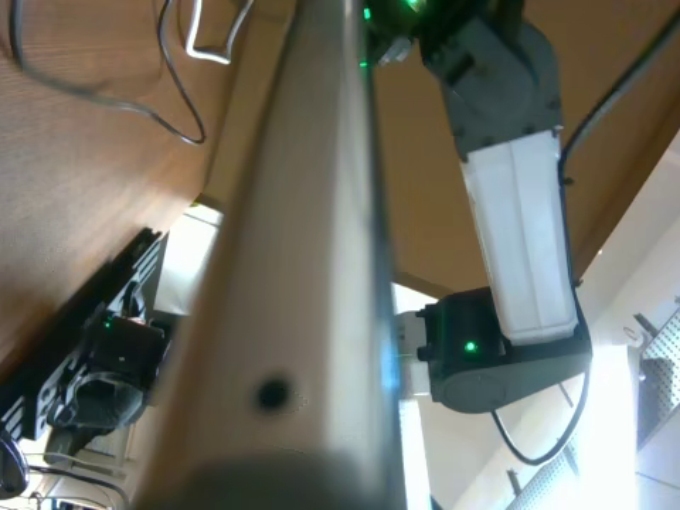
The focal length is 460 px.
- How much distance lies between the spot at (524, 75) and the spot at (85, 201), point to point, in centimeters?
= 35.7
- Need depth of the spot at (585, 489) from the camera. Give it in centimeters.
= 245.4
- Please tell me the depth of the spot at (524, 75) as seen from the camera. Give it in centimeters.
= 22.7
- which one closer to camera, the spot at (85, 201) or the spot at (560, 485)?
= spot at (85, 201)
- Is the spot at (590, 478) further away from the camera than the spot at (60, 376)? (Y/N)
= Y.
